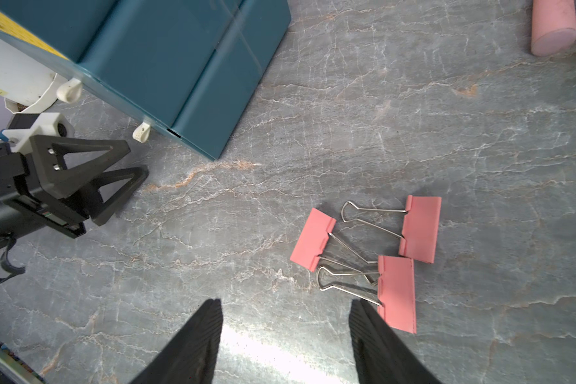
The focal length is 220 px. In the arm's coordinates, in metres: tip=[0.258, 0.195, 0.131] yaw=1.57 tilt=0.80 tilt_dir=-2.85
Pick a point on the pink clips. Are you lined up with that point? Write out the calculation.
Pink clips: pixel (395, 286)
Going straight down, the gripper lands at: (320, 286)
Error right in the picture ≈ 0.062 m
Error up in the picture ≈ 0.003 m
Picture right, in the arm's axes = (cos(yaw), sin(yaw)) = (cos(1.57), sin(1.57)) = (0.001, 1.000)
Picture up, in the arm's axes = (-sin(yaw), cos(yaw)) = (-1.000, 0.001)
Move = error right × picture right + error up × picture up = 0.062 × (0.001, 1.000) + 0.003 × (-1.000, 0.001) = (-0.003, 0.062) m
Target = tip + move = (0.258, 0.195) + (-0.003, 0.062) = (0.255, 0.257) m
Distance to move = √((-0.003)² + 0.062²) = 0.062 m
Lined up (within 0.02 m)? 0.062 ≥ 0.02, so no
